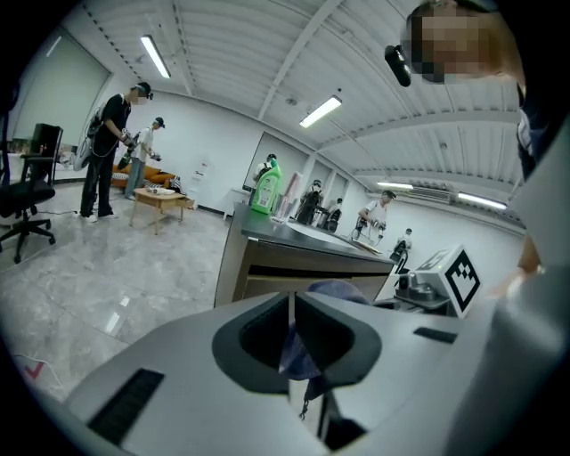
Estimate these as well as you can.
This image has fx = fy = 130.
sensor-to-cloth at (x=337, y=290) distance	0.125 m
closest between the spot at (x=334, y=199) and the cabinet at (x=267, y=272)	the cabinet at (x=267, y=272)
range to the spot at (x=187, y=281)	0.900 m
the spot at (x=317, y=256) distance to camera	0.322 m
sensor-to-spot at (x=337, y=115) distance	2.137 m
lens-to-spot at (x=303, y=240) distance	0.322 m
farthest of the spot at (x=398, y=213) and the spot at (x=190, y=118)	the spot at (x=398, y=213)
